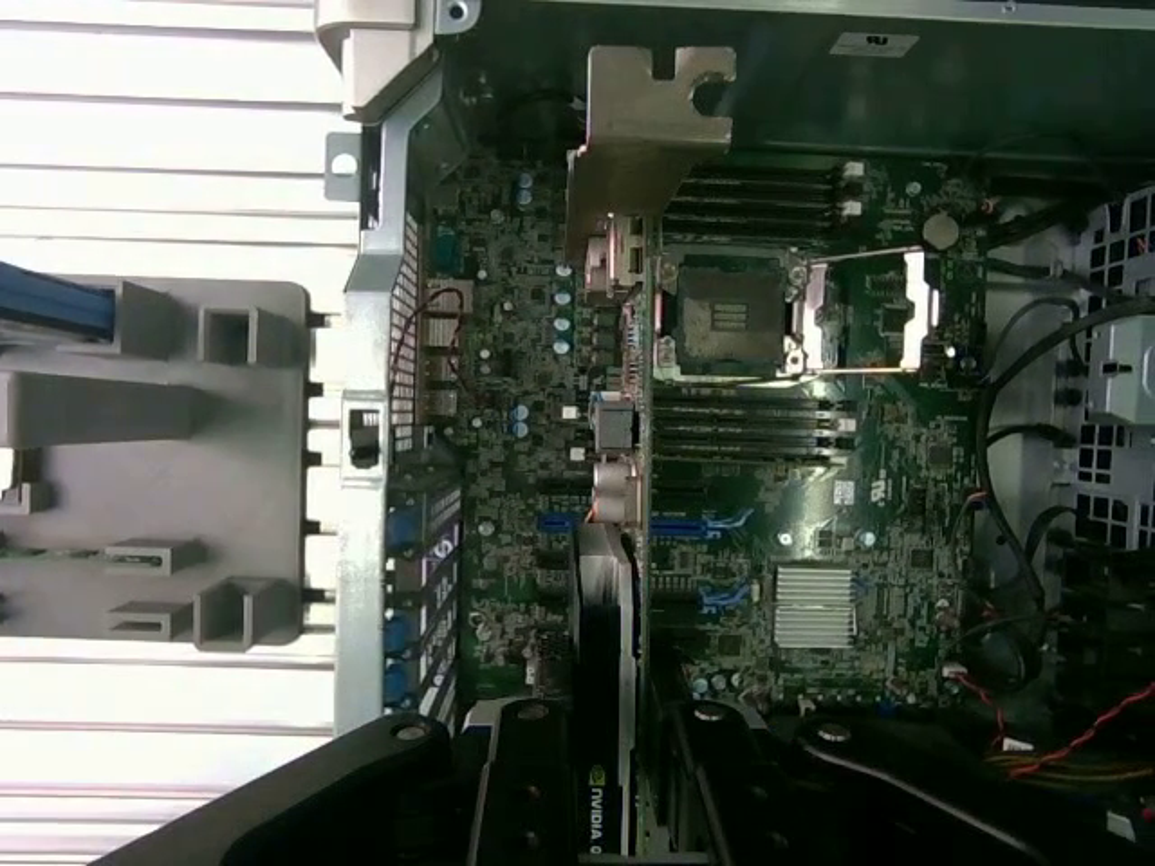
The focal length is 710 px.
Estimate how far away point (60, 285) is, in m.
0.33
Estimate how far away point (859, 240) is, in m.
0.39
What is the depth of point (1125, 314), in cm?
31.8
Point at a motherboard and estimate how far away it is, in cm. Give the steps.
Location: (803, 531)
Opposite edges: (435, 426), (969, 438)
Size in pixels = √((969 - 435)² + (438 - 426)²) = 534 px
Actual size ≈ 29.5 cm
Depth = focal length × actual size / size in pixels = 710 × 29.5 / 534 = 39.2 cm
